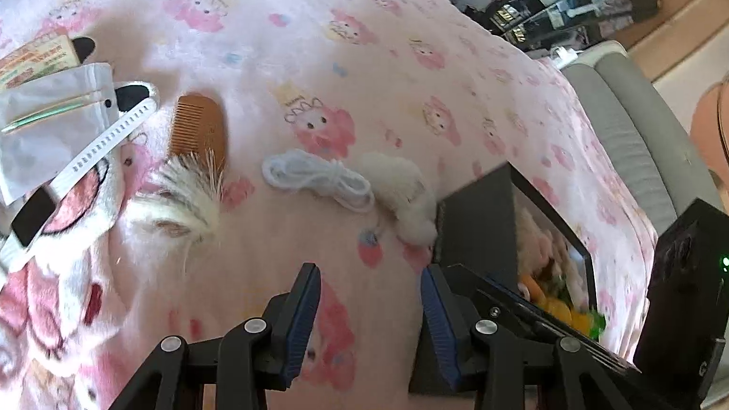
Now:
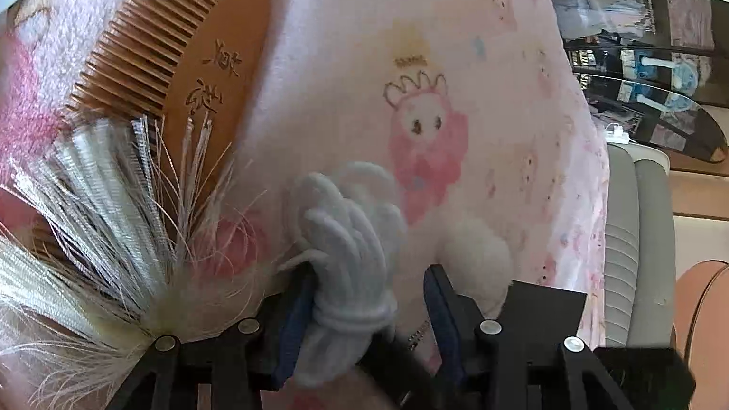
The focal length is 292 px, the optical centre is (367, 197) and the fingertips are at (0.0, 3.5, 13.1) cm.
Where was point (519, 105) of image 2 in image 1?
[401, 85]
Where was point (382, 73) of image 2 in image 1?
[280, 112]
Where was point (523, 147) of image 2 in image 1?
[420, 108]
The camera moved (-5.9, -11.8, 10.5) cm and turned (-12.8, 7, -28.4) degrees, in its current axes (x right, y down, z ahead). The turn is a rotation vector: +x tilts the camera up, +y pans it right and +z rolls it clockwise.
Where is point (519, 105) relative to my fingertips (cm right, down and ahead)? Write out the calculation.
Same point in image 1: (401, 85)
Lens distortion: too large to triangulate
Depth by eye ≈ 26.4 cm
Right of the camera ≈ 15.8 cm
Down from the camera ≈ -9.5 cm
From the fingertips = (right, down, depth) − fingertips = (15.8, -9.5, 26.4) − (0.0, 3.5, 13.1) = (15.8, -13.0, 13.3) cm
Between the fingers? no
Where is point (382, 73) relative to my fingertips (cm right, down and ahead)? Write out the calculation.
Same point in image 1: (280, 112)
Lens distortion: too large to triangulate
Depth by eye ≈ 11.9 cm
Right of the camera ≈ 0.6 cm
Down from the camera ≈ -5.4 cm
From the fingertips = (right, down, depth) − fingertips = (0.6, -5.4, 11.9) − (0.0, 3.5, 13.1) = (0.6, -8.9, -1.2) cm
Between the fingers? no
